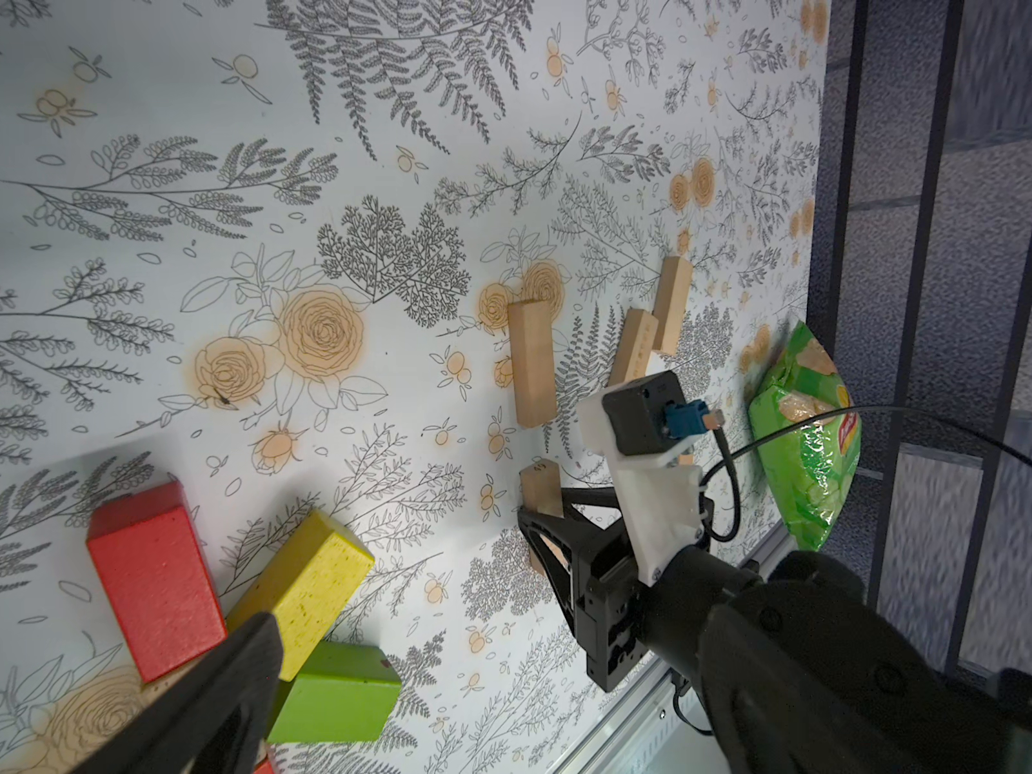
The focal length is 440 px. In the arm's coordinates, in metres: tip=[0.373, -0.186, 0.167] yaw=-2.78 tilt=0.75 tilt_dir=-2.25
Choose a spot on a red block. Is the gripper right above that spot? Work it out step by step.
Red block: pixel (140, 533)
Where the gripper would land: (294, 467)
Offset right in the image ≈ -0.059 m
Offset up in the image ≈ -0.004 m
Image right, in the arm's axes = (cos(yaw), sin(yaw)) = (cos(-2.78), sin(-2.78)) = (-0.935, -0.354)
Image up, in the arm's axes = (-sin(yaw), cos(yaw)) = (0.354, -0.935)
Move = offset right × image right + offset up × image up = -0.059 × (-0.935, -0.354) + (-0.004) × (0.354, -0.935) = (0.054, 0.025) m
New position = tip + move = (0.373, -0.186) + (0.054, 0.025) = (0.427, -0.161) m
Distance to move = √(0.054² + 0.025²) = 0.060 m
Lined up (within 0.02 m)? 0.060 ≥ 0.02, so no
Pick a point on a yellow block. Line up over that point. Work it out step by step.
Yellow block: pixel (313, 576)
Where the gripper would land: (294, 467)
Offset right in the image ≈ -0.002 m
Offset up in the image ≈ -0.039 m
Image right, in the arm's axes = (cos(yaw), sin(yaw)) = (cos(-2.78), sin(-2.78)) = (-0.935, -0.354)
Image up, in the arm's axes = (-sin(yaw), cos(yaw)) = (0.354, -0.935)
Move = offset right × image right + offset up × image up = -0.002 × (-0.935, -0.354) + (-0.039) × (0.354, -0.935) = (-0.012, 0.037) m
New position = tip + move = (0.373, -0.186) + (-0.012, 0.037) = (0.361, -0.149) m
Distance to move = √((-0.012)² + 0.037²) = 0.039 m
Lined up to begin with (within 0.02 m)? 0.039 ≥ 0.02, so no
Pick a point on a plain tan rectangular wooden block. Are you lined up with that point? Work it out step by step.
Plain tan rectangular wooden block: pixel (527, 313)
Where the gripper would land: (294, 467)
Offset right in the image ≈ 0.133 m
Offset up in the image ≈ 0.071 m
Image right, in the arm's axes = (cos(yaw), sin(yaw)) = (cos(-2.78), sin(-2.78)) = (-0.935, -0.354)
Image up, in the arm's axes = (-sin(yaw), cos(yaw)) = (0.354, -0.935)
Move = offset right × image right + offset up × image up = 0.133 × (-0.935, -0.354) + 0.071 × (0.354, -0.935) = (-0.099, -0.113) m
New position = tip + move = (0.373, -0.186) + (-0.099, -0.113) = (0.274, -0.299) m
Distance to move = √((-0.099)² + (-0.113)²) = 0.150 m
Lined up (within 0.02 m)? 0.150 ≥ 0.02, so no
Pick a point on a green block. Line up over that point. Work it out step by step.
Green block: pixel (334, 705)
Where the gripper would land: (294, 467)
Offset right in the image ≈ 0.006 m
Offset up in the image ≈ -0.104 m
Image right, in the arm's axes = (cos(yaw), sin(yaw)) = (cos(-2.78), sin(-2.78)) = (-0.935, -0.354)
Image up, in the arm's axes = (-sin(yaw), cos(yaw)) = (0.354, -0.935)
Move = offset right × image right + offset up × image up = 0.006 × (-0.935, -0.354) + (-0.104) × (0.354, -0.935) = (-0.042, 0.095) m
New position = tip + move = (0.373, -0.186) + (-0.042, 0.095) = (0.331, -0.091) m
Distance to move = √((-0.042)² + 0.095²) = 0.104 m
Lined up to begin with (within 0.02 m)? 0.104 ≥ 0.02, so no
